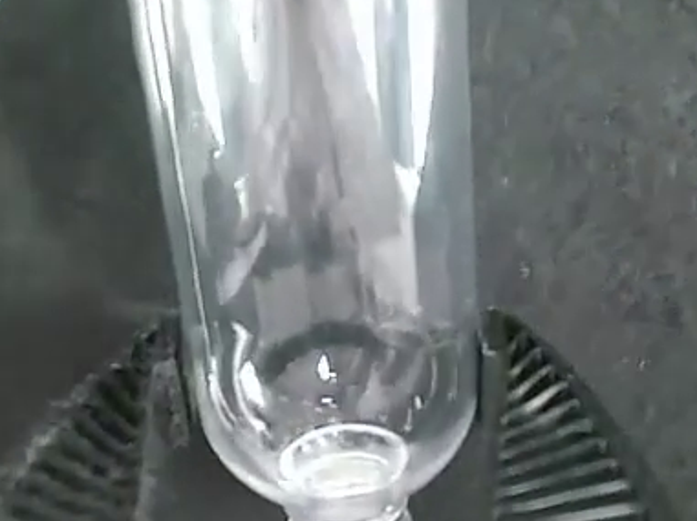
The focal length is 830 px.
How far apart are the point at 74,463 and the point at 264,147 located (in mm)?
45

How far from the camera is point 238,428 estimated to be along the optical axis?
0.121 meters

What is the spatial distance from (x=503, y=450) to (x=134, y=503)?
45mm

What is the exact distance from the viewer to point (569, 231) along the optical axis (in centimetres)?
15.1

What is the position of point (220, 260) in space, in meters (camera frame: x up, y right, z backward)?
(0.000, -0.018, -0.117)

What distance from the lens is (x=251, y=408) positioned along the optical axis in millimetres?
120

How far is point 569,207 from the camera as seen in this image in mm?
149

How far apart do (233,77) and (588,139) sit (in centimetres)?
6.9

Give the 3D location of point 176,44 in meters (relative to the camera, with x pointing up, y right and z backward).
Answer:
(0.028, -0.023, -0.108)

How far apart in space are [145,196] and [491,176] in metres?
0.059

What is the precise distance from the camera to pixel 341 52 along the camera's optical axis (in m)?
0.104

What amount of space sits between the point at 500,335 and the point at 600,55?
0.169 feet

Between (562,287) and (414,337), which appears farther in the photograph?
(562,287)

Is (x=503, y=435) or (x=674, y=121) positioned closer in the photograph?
(x=503, y=435)

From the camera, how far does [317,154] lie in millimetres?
108

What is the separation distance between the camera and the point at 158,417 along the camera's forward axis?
11.0 centimetres

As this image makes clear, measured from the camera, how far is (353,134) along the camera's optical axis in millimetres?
108

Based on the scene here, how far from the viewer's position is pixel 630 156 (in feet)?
0.485

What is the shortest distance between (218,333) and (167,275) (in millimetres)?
23

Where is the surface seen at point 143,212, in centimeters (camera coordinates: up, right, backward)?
(0.8, -3.3, -13.4)
